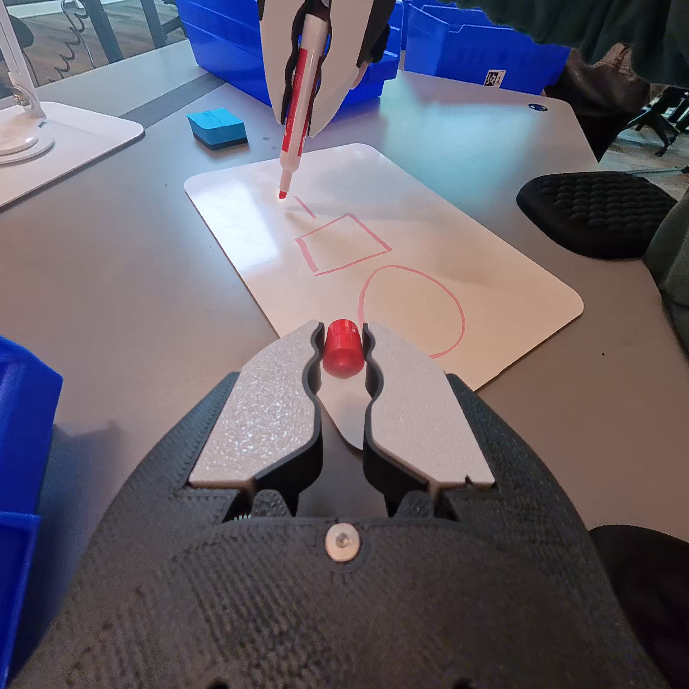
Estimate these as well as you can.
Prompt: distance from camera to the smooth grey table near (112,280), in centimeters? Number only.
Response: 21.0

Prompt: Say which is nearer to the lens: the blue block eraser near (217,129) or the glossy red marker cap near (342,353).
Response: glossy red marker cap

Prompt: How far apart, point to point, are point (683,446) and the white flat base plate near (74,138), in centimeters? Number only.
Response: 58.7

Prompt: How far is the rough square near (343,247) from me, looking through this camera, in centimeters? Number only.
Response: 25.0

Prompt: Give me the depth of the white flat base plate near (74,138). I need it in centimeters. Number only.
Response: 31.3

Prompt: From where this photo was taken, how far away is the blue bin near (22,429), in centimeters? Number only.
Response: 11.3

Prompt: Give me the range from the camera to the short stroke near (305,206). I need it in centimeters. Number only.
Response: 28.0

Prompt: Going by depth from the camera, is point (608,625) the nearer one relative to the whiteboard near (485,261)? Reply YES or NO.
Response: YES.

